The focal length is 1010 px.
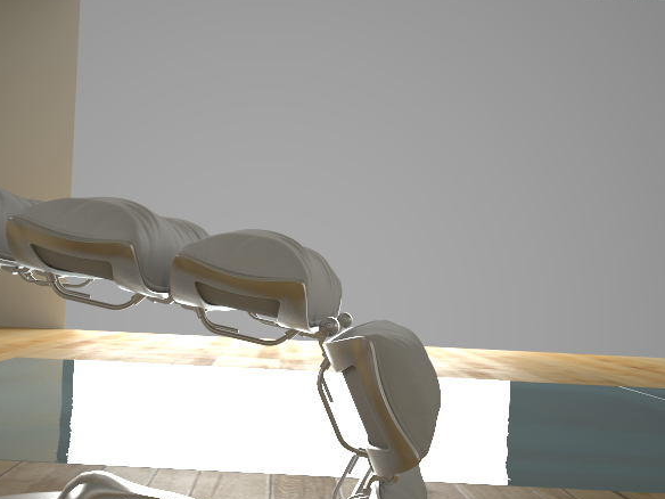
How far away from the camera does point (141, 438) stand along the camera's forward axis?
216 cm

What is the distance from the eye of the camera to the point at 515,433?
102 inches

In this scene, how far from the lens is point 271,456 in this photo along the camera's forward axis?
202cm

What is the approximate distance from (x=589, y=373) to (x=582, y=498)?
11.1 feet

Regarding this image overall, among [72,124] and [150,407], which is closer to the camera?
[150,407]

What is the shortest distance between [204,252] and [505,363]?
15.4ft

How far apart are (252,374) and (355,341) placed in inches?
122

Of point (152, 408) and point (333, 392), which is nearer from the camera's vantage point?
point (152, 408)

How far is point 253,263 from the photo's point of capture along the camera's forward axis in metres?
0.90

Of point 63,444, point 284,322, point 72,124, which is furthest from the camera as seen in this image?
point 72,124

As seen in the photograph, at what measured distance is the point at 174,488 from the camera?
165cm

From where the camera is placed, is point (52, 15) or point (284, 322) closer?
point (284, 322)

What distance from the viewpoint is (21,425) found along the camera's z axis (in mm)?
2246

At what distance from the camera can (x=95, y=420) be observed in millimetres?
2388

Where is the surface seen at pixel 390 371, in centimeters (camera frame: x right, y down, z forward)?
(5, 11, 89)

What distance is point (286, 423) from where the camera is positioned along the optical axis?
8.34 feet

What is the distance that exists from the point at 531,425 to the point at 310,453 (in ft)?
2.99

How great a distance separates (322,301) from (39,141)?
6.12 meters

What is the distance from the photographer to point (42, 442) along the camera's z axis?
2.03 metres

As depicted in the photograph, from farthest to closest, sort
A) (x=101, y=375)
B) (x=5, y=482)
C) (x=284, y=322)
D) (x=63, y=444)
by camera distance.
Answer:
(x=101, y=375) > (x=63, y=444) > (x=5, y=482) > (x=284, y=322)

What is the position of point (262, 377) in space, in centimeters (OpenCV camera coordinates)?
(-27, 49, 382)

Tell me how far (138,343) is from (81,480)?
4.53 meters

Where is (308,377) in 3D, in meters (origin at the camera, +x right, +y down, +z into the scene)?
(-0.10, 0.50, 3.93)
